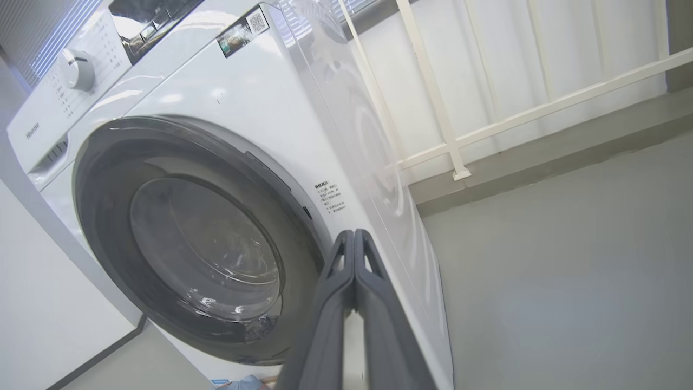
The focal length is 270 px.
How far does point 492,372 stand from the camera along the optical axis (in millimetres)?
499

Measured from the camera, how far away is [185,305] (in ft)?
1.748

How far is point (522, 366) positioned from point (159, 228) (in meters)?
0.727

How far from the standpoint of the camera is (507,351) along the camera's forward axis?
1.707ft

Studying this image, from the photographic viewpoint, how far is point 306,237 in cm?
35.4

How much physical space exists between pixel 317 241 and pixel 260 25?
0.863 feet

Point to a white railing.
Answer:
(450, 146)

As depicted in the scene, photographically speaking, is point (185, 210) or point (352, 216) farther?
point (185, 210)

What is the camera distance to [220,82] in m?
0.324

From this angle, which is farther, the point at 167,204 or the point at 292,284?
the point at 167,204

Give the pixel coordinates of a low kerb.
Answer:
[542, 162]

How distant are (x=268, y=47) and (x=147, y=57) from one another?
0.175 m

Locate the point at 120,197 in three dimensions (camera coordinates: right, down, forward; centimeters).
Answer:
(-38.5, 1.0, 44.8)

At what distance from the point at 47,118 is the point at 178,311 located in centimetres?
40.9

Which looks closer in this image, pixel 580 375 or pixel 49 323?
pixel 580 375

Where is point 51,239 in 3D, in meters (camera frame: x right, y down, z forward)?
(-1.412, 0.226, 1.226)

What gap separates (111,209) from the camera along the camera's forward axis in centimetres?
45.8

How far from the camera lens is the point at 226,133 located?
34.8 cm

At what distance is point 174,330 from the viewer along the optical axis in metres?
0.528
